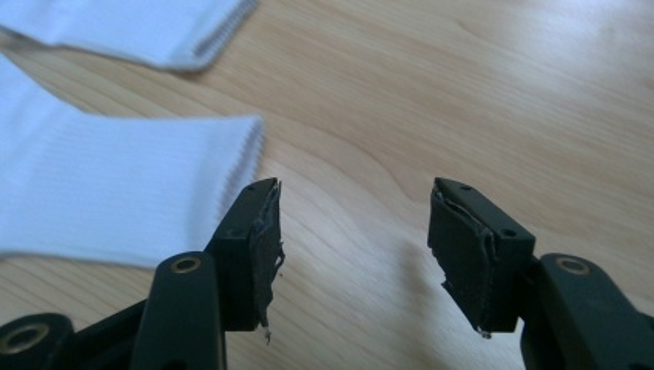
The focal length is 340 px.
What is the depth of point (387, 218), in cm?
13.7
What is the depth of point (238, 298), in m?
0.07
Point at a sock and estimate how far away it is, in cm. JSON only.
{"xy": [167, 34], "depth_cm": 18.5}
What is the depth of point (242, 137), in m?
0.14
